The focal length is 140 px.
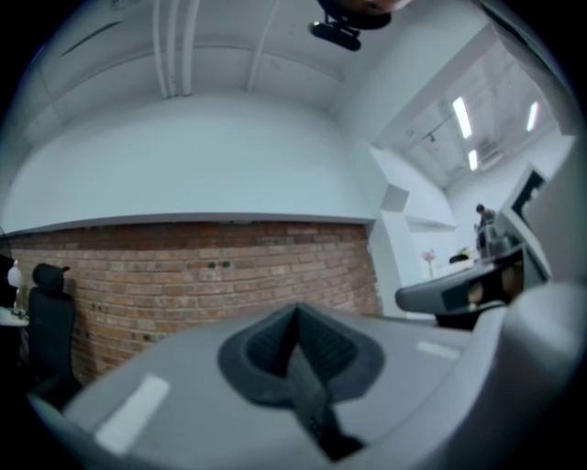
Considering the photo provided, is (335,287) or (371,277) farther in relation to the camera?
(371,277)

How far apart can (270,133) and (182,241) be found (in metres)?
0.94

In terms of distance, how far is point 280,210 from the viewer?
2.305 feet

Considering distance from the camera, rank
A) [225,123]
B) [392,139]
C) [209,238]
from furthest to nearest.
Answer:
[392,139] → [225,123] → [209,238]

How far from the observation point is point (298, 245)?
0.82 metres

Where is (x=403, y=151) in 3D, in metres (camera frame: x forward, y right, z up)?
(2.099, 2.183, 1.676)

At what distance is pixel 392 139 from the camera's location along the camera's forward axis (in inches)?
39.93

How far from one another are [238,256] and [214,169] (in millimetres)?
486

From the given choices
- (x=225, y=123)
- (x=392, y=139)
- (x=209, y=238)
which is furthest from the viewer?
(x=392, y=139)

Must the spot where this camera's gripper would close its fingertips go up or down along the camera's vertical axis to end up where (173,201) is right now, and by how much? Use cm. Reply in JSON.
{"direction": "up", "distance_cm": 21.0}

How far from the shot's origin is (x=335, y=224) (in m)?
0.99

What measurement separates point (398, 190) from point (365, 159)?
0.38 meters

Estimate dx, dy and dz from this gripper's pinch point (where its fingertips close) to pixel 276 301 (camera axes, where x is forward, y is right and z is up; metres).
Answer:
(0.561, -0.101, -0.292)

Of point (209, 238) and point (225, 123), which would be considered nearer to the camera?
point (209, 238)

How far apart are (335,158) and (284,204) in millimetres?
738

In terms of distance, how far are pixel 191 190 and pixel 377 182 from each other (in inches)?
48.51

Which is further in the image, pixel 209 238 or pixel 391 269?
pixel 391 269

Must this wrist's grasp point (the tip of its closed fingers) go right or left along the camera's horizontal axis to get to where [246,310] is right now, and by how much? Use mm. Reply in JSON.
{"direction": "left", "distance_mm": 243}

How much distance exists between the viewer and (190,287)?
54.3cm

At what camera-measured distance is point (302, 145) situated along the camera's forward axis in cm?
97.3

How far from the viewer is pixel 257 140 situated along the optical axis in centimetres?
82.0

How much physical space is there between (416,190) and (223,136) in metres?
2.60

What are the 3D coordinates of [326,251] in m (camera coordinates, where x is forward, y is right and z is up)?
(0.889, 0.213, -0.105)

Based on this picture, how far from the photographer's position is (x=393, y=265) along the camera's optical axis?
0.86 meters

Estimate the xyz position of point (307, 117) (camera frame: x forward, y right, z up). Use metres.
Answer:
(1.213, 0.141, 1.270)

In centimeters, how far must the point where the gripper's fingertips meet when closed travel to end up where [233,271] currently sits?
63.4

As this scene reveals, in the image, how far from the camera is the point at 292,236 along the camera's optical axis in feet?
2.72
